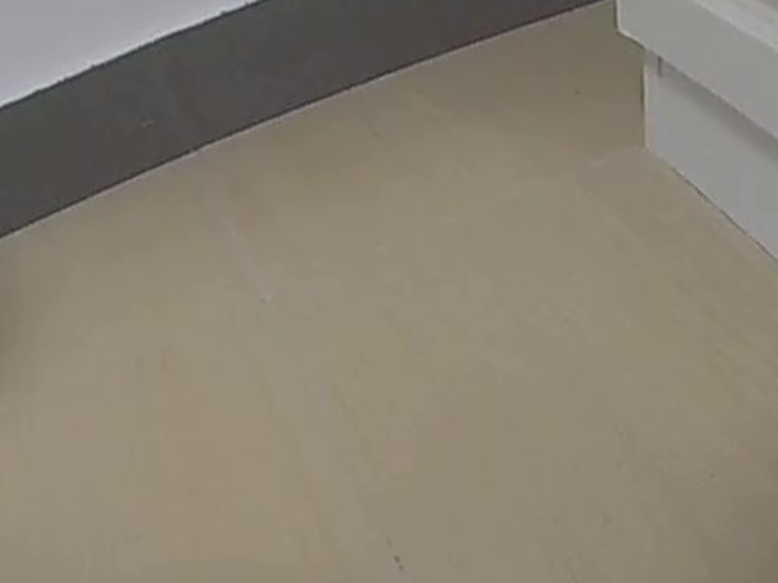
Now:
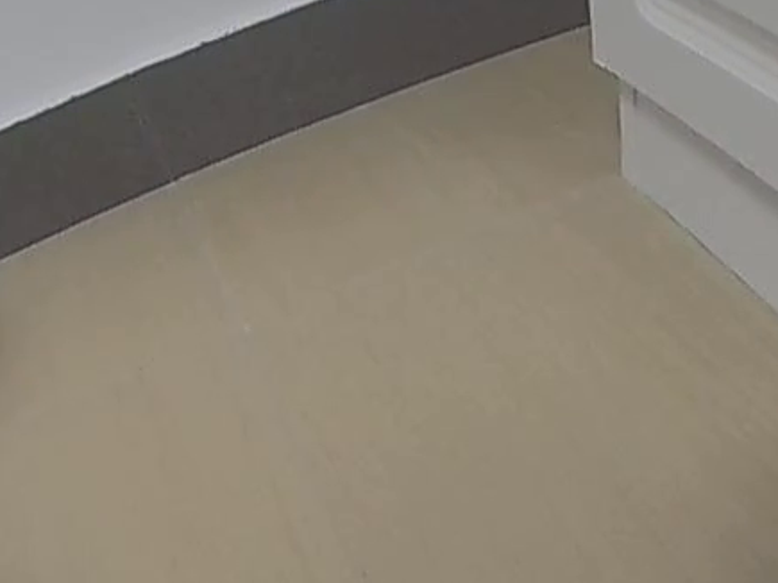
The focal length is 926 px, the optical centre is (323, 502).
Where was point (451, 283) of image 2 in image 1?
[474, 253]
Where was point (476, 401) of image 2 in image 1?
[500, 370]
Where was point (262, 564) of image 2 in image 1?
[285, 531]
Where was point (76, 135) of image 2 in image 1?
[95, 105]
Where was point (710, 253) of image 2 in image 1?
[735, 225]
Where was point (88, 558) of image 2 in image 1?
[109, 526]
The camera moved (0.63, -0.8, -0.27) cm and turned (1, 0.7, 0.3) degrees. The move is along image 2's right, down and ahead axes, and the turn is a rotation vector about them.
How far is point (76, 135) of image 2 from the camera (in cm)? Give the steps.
Same point in image 1: (95, 105)
Lens distortion: too large to triangulate
Estimated depth ≈ 63.9 cm
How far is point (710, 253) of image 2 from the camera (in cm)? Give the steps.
Same point in image 1: (735, 225)
Lens distortion: too large to triangulate
Estimated depth ≈ 51.0 cm
